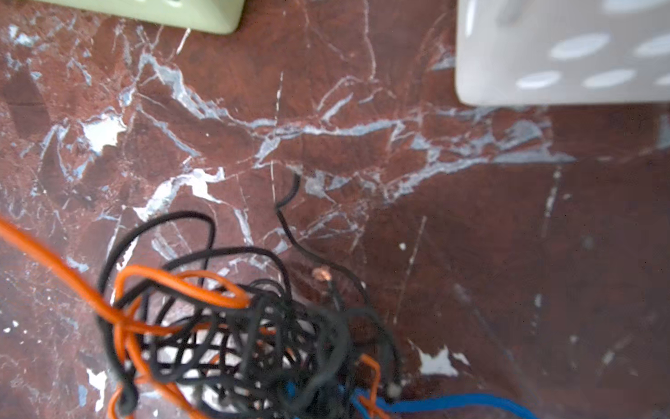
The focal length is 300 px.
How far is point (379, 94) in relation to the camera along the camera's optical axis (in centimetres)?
11.0

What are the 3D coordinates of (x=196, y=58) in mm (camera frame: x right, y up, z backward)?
(-56, 56, -121)

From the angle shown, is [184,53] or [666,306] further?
[184,53]

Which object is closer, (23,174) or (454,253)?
(454,253)

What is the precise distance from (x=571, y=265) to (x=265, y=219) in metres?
0.099

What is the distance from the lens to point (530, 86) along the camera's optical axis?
3.38 inches

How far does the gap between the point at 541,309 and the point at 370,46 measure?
9.7 centimetres

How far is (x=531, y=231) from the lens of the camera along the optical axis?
10.0 centimetres

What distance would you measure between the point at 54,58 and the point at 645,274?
0.769 feet

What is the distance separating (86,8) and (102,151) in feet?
0.178

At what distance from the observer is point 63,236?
0.412 ft

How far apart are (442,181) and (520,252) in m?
0.031

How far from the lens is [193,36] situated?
12.1cm

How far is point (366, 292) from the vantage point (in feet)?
0.348

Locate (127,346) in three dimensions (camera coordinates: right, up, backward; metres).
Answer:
(-0.044, -0.027, -0.060)

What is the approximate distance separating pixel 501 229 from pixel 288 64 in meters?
0.091

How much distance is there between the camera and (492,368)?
99mm

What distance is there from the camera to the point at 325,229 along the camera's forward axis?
0.359 feet

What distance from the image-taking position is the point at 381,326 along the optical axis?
0.097 metres

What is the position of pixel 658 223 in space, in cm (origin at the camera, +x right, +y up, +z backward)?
(9.2, -0.4, -9.6)
